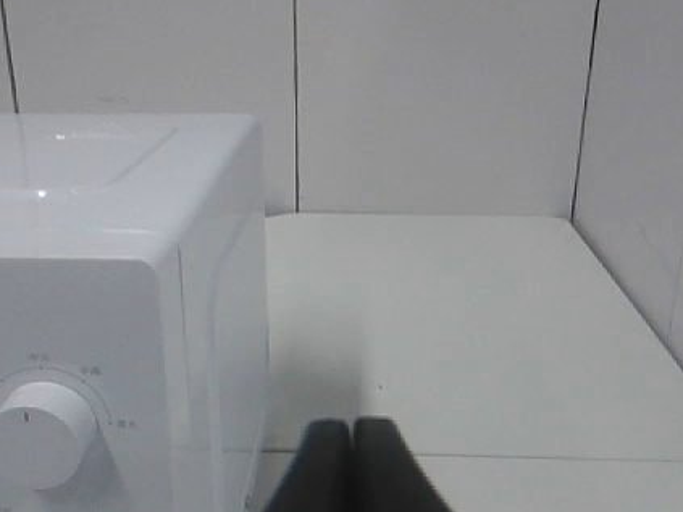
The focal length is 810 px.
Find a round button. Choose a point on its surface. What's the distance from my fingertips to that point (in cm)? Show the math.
Where the fingertips would meet: at (338, 477), depth ≈ 12.0 cm
Round button: at (42, 428), depth ≈ 29.2 cm
Ahead = object depth - fingertip depth = 29.2 - 12.0 = 17.2 cm
Right of the fingertips ≈ -10.6 cm
Down from the fingertips ≈ 2.7 cm
Straight-line distance = √(ahead² + right² + down²) = √(17.2² + (-10.6)² + 2.7²) = 20.4 cm
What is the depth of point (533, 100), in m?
0.93
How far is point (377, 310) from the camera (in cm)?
79.2
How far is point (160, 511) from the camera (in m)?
0.33
